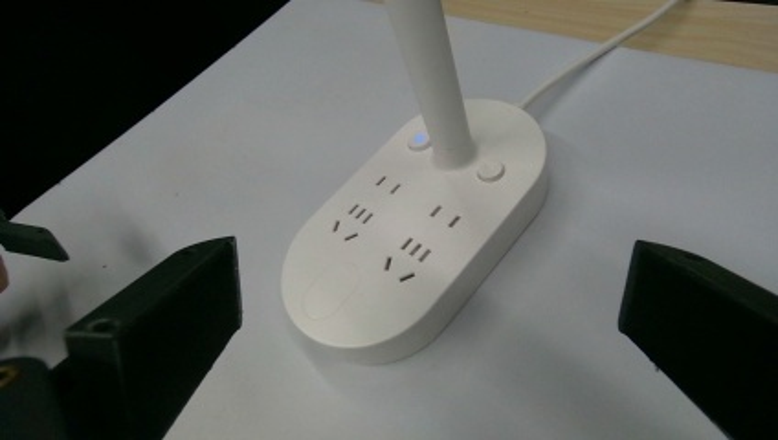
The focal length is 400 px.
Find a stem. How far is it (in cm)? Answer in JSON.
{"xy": [432, 74], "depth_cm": 18.0}
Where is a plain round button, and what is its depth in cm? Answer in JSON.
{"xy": [492, 171], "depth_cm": 21.5}
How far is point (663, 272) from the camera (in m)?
0.080
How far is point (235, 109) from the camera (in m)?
0.408
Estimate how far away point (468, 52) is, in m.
0.335
